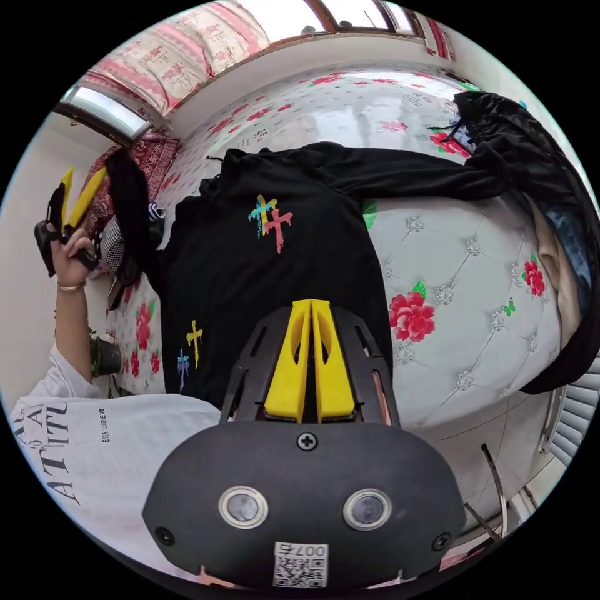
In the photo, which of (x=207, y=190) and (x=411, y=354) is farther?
(x=207, y=190)

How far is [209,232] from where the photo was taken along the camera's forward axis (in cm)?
53.2

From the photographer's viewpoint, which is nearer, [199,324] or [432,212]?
[432,212]

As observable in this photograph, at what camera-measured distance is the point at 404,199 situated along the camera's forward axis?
13.09 inches

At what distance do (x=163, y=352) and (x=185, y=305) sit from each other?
22.3cm

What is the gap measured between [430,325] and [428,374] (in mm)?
94

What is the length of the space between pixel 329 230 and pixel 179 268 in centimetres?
56.7

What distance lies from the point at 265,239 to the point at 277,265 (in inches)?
3.77

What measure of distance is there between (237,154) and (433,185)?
25.68 inches

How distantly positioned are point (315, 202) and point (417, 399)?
49.7cm

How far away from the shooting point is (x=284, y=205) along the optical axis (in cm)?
44.1

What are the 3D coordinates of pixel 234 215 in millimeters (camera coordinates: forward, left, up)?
(501, 217, 295)

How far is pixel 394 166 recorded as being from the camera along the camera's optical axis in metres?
0.342

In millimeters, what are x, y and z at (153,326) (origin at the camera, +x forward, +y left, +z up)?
(633, 678, -87)

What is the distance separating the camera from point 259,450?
43 millimetres

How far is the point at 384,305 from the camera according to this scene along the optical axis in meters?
0.314

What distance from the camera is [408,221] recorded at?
32.4cm

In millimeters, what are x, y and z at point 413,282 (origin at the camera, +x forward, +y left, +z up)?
(306, -221, 49)

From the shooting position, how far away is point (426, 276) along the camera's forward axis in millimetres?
297

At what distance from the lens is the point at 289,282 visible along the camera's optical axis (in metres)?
0.396

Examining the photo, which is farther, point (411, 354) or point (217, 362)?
point (217, 362)
